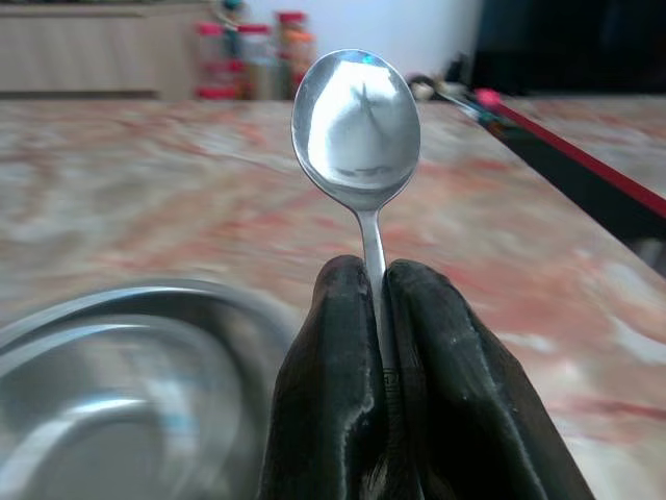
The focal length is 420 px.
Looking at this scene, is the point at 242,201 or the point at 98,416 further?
the point at 242,201

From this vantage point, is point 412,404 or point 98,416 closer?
point 412,404

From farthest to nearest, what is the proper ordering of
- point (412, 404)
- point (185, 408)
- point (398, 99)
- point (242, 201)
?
point (242, 201) → point (185, 408) → point (398, 99) → point (412, 404)

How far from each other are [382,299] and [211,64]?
3.876ft

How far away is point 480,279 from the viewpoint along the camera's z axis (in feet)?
0.992

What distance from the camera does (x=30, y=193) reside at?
0.431 m

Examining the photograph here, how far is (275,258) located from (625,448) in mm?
237

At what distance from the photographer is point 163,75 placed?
0.912 metres

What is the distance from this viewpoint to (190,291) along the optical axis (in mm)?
207

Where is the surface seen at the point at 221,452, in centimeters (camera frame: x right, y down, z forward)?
(-3.9, 7.1, 14.6)

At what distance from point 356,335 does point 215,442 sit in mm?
112

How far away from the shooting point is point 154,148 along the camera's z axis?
0.559 meters

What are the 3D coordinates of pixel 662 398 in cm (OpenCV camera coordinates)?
(16.8, 7.6, 21.3)

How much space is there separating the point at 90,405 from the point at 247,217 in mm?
225

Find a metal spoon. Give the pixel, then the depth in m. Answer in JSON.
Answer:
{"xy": [356, 120], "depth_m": 0.129}

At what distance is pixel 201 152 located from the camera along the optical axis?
1.773 feet

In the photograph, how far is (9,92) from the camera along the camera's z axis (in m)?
0.910

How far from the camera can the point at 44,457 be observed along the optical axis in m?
0.170
